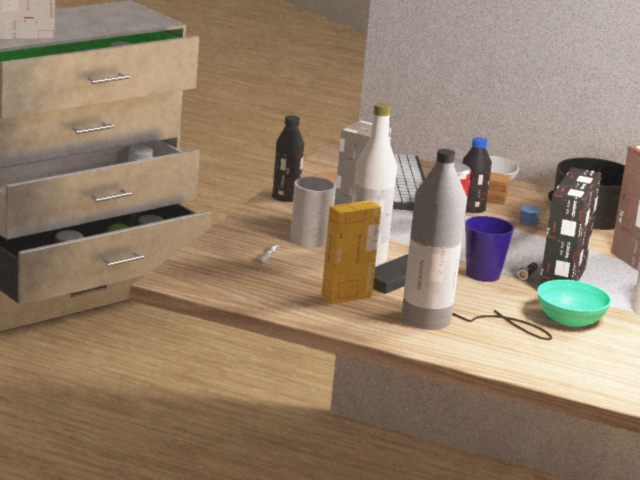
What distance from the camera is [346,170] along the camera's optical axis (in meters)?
3.214

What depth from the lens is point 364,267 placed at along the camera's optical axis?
2.936 m

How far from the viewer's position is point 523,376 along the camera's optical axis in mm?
2731

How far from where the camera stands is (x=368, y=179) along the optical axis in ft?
9.992

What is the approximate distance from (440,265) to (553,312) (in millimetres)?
234

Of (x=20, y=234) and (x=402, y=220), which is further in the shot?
(x=20, y=234)

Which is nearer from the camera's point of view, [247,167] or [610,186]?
[610,186]

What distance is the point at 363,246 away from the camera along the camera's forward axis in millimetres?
2917

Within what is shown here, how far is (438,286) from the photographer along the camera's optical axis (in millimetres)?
2835

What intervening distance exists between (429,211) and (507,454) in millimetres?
1431

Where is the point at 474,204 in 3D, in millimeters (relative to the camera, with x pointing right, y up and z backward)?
(315, 72, -3390)

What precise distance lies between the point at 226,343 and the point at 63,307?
464mm

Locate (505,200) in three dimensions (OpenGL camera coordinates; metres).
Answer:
(0.388, 0.083, -3.477)

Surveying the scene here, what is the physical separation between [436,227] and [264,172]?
3047 millimetres

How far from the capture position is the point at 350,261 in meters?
2.914

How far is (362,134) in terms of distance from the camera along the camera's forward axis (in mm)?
3175

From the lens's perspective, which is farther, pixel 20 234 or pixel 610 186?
pixel 20 234
